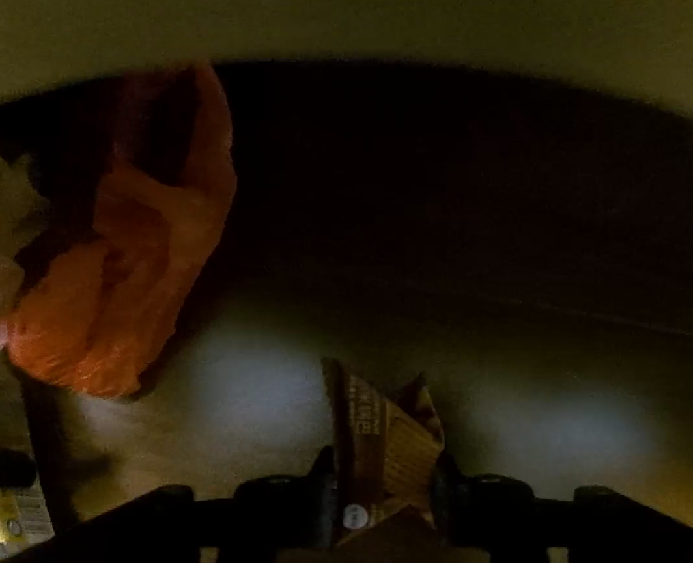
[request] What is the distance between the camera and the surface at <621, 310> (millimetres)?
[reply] 220 mm
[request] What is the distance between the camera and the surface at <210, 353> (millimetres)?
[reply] 241 mm
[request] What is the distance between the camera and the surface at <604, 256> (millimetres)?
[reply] 228 mm
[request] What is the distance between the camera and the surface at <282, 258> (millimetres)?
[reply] 247 mm
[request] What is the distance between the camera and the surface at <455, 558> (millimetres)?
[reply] 200 mm
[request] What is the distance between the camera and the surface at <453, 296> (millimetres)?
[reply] 232 mm
